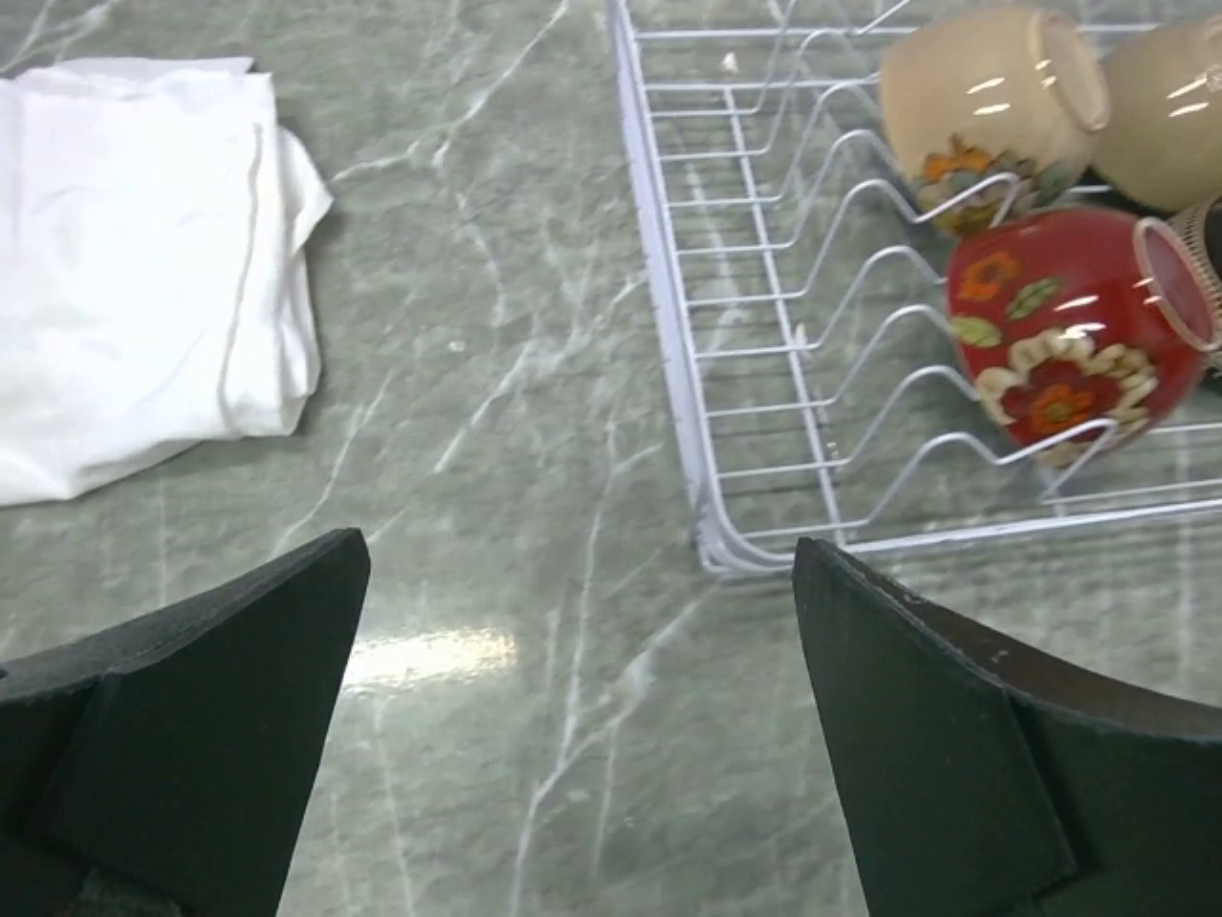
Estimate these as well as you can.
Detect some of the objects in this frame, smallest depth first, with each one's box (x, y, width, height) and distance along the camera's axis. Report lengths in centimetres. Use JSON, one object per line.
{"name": "red floral cup", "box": [947, 208, 275, 260], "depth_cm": 28.4}
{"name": "beige cup", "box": [880, 6, 229, 231], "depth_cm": 32.4}
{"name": "white cloth", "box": [0, 59, 332, 447], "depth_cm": 34.2}
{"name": "white wire dish rack", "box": [609, 0, 613, 575], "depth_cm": 38.5}
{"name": "beige cup", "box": [1094, 15, 128, 197], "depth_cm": 39.6}

